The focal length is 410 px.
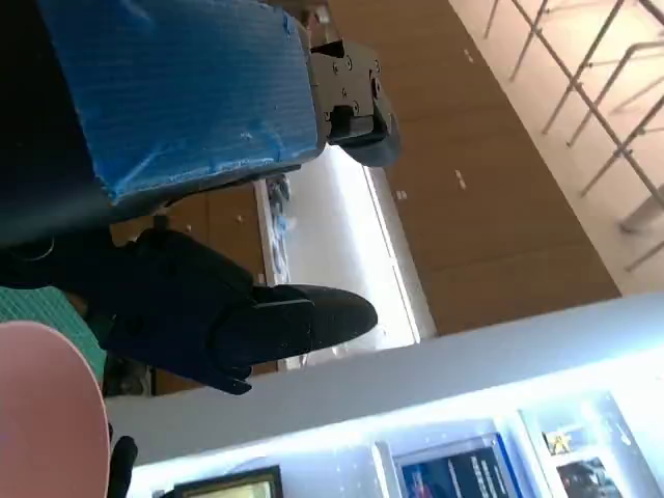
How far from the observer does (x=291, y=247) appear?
2211 mm

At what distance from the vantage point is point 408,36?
277.2cm

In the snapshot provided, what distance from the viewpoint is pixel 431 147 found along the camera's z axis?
7.441ft

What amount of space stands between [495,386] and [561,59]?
2.83 m

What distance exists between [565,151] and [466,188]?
0.97m

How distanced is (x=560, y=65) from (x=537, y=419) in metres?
2.69

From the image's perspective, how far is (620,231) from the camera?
2271 millimetres

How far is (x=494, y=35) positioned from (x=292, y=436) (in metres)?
3.35

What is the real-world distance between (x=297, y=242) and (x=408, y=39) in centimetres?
164.6

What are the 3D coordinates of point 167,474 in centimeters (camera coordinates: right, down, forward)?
(-37.9, 51.8, 93.6)

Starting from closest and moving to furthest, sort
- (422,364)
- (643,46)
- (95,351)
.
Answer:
(95,351) → (422,364) → (643,46)

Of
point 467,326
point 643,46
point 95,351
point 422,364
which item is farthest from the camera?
point 643,46

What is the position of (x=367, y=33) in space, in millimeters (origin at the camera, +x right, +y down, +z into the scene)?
(260, -1526, 2831)

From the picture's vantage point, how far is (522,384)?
967 millimetres

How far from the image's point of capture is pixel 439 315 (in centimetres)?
180.7

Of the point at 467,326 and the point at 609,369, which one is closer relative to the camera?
the point at 609,369

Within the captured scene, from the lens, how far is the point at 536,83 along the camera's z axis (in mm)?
2881

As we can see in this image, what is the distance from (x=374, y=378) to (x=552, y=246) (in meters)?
1.39

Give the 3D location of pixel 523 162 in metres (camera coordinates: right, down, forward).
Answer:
(1.040, -0.482, 2.183)

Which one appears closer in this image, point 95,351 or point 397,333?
point 95,351

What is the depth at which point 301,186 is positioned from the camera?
95.68 inches

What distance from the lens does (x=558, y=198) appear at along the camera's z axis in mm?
2060

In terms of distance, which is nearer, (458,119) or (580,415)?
(580,415)
